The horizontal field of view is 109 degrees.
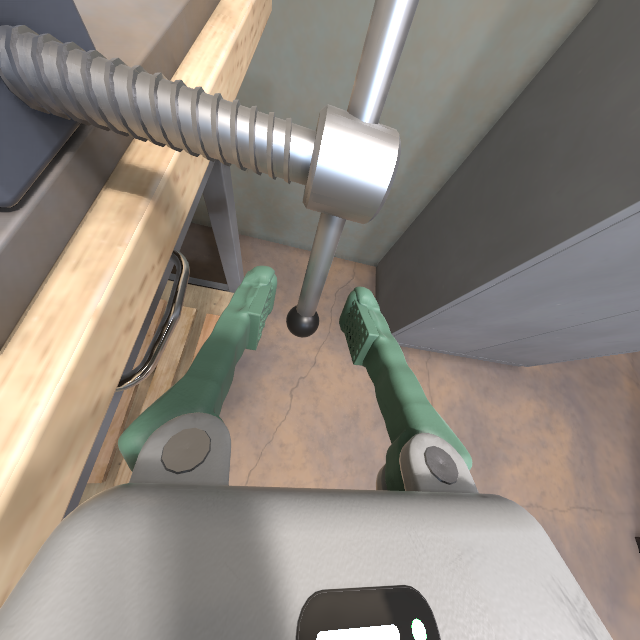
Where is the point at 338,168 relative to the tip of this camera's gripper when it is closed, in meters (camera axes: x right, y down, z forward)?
(0.012, -0.039, -0.058)

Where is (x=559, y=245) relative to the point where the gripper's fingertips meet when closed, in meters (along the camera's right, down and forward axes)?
(0.460, -0.130, 0.297)

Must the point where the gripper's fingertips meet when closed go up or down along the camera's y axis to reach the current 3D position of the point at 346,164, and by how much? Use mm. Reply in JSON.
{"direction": "up", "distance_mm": 40}

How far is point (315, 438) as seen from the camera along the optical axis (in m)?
0.920

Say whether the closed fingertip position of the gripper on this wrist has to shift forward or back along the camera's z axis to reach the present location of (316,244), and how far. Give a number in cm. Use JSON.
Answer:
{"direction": "back", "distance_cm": 2.6}

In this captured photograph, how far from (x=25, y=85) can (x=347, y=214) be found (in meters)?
0.105

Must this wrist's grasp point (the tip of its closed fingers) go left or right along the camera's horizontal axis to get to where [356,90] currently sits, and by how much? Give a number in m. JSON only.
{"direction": "right", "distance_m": 0.018}

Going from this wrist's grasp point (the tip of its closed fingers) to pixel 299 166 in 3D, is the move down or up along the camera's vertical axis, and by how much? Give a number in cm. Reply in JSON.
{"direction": "up", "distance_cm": 4.4}

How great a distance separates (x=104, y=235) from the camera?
102 millimetres

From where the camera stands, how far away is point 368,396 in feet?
3.383

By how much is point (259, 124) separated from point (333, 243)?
0.165ft

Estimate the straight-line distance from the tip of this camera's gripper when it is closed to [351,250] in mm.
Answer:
1121

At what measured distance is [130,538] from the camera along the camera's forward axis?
0.098ft

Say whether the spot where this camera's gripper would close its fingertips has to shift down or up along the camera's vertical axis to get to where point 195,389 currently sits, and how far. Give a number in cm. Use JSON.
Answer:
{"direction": "down", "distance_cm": 3.1}

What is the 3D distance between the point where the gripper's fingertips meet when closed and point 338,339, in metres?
0.965

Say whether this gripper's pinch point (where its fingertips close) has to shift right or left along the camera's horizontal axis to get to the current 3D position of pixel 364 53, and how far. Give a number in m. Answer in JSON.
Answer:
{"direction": "right", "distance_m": 0.019}

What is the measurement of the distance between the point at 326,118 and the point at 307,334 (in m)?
0.101

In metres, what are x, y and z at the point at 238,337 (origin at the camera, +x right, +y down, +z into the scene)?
(-0.031, 0.007, 0.086)

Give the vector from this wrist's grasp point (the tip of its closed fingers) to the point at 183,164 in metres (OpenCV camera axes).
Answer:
(-0.076, -0.081, 0.002)

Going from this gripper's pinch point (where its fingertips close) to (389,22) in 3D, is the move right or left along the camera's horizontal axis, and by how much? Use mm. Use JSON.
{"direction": "right", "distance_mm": 25}
